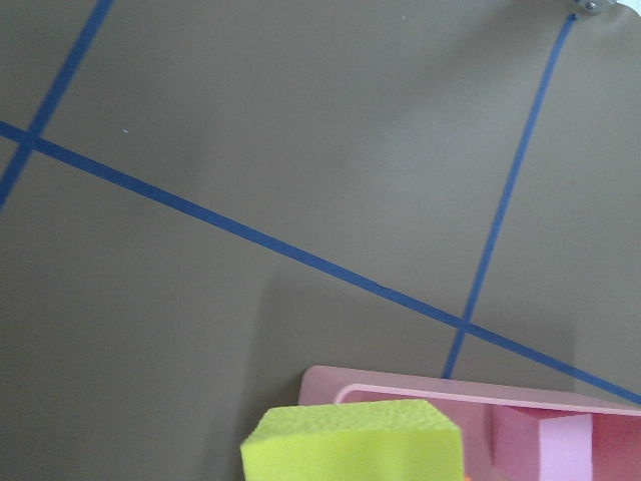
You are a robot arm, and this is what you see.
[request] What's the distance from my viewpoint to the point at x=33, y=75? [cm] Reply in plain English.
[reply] The camera is separated from the point at x=33, y=75 by 34.3 cm.
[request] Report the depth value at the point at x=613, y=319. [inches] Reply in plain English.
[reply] Measured from the camera, the point at x=613, y=319 is 20.1 in away.
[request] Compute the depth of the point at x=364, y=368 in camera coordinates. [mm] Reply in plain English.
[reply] The range from the camera to the point at x=364, y=368 is 420 mm.
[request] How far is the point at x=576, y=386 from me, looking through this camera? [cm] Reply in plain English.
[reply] In camera coordinates, the point at x=576, y=386 has a depth of 49.2 cm.
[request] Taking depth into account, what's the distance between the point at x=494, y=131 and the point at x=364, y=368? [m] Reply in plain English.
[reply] The Euclidean distance from the point at x=494, y=131 to the point at x=364, y=368 measures 0.267 m.
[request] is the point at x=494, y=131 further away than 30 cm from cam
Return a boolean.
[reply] True
